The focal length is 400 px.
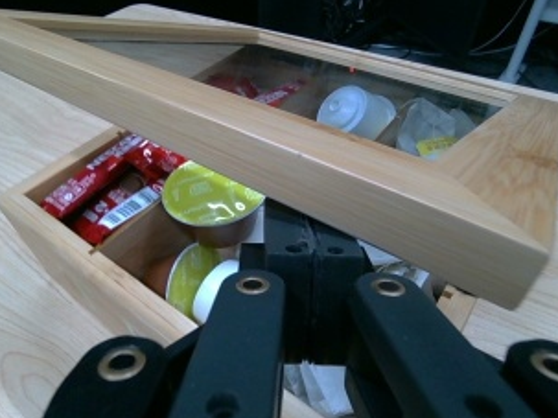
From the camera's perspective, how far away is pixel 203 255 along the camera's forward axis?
202 millimetres

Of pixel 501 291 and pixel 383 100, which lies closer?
pixel 501 291

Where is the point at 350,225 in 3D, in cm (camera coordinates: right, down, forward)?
(1.5, 0.3, 8.4)

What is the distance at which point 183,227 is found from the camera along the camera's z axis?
0.190 meters

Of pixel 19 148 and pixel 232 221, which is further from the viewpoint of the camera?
pixel 19 148

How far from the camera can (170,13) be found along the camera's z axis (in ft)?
1.992

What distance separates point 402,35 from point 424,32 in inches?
10.94

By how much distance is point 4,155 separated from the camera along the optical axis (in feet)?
1.210

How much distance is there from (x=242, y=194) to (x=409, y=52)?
1.917m

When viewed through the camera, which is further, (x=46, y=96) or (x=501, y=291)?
(x=46, y=96)

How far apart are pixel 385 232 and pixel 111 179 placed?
0.189m

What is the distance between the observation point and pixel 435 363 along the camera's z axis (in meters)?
0.056

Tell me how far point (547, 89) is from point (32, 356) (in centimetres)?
190.7

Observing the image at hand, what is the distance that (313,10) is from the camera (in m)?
1.503

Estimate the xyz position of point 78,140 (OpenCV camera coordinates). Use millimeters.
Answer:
(-194, -66, 379)

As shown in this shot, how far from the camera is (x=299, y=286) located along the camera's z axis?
0.266ft

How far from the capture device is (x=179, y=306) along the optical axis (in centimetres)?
18.7

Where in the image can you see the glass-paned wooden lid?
(317, 162)
